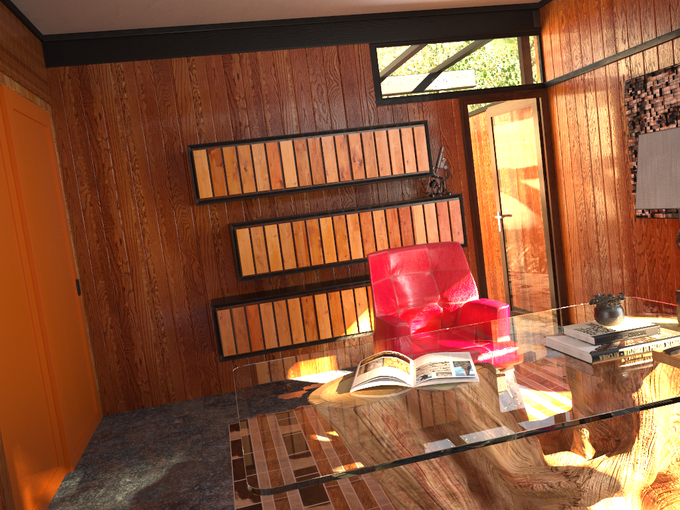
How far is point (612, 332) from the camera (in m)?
2.082
